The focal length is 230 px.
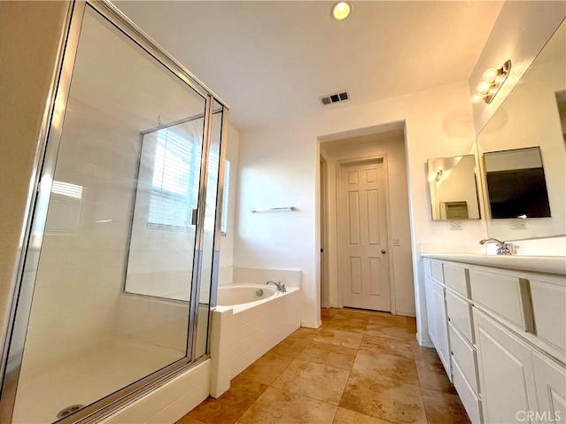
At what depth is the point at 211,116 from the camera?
5.79 feet

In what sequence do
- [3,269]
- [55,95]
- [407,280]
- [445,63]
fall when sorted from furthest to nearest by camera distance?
[407,280]
[445,63]
[55,95]
[3,269]

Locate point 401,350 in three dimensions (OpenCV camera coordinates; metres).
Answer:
(1.04, 1.21, 2.00)

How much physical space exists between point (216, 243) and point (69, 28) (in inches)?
49.5

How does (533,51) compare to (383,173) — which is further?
(383,173)

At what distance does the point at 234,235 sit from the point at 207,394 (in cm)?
196

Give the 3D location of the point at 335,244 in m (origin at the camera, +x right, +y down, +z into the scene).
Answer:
(0.84, 0.52, 3.63)

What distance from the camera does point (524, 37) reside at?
1.41m

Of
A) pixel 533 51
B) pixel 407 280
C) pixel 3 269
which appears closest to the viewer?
pixel 3 269

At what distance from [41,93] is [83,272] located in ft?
5.09

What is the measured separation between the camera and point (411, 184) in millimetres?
2365

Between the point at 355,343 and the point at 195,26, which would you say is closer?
the point at 195,26

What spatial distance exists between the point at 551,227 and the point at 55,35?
2.29m

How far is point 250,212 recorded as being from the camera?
310 centimetres

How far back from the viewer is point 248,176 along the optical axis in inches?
126

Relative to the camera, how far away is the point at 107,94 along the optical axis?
184 cm

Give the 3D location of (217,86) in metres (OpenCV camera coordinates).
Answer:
(-0.70, -1.35, 2.43)

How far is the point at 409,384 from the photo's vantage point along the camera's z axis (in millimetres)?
1480

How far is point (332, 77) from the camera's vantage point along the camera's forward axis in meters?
2.27

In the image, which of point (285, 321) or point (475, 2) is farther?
point (285, 321)

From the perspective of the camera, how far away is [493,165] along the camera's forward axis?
186cm

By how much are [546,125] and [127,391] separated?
8.33 feet

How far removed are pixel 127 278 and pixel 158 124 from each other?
4.61ft
